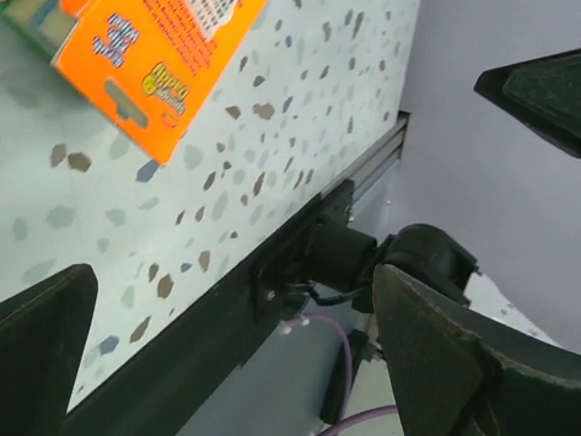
What's the z-distance of the point at <120, 231> from the camera? -> Approx. 25.3 cm
Estimate how far from the lens the point at <420, 303> is. -> Approx. 11.0 cm
The point at <457, 211> from the point at <273, 111>, distance? -> Approx. 45.7 cm
Okay, how far behind the point at <273, 111> does the point at <343, 170> sit? -> Approx. 18.7 cm
What's the distance to the point at <558, 154> from the camera position? -> Approx. 61.7 cm
